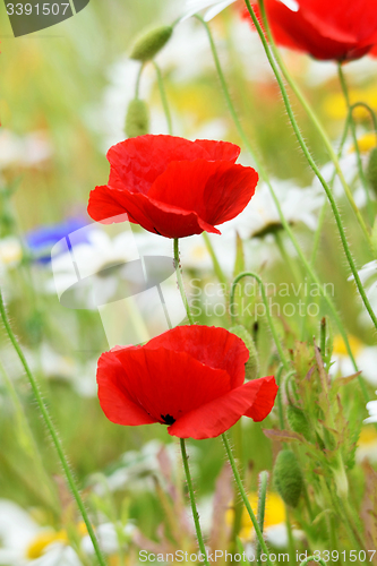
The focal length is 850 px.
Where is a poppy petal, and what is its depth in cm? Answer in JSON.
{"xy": [221, 411], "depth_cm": 28.6}
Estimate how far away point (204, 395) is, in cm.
29.5
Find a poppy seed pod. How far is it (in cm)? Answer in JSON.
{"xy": [288, 478], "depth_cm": 36.7}
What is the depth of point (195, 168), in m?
0.303
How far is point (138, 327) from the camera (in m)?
0.464
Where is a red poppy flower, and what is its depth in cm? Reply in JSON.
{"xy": [183, 384], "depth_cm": 29.3}
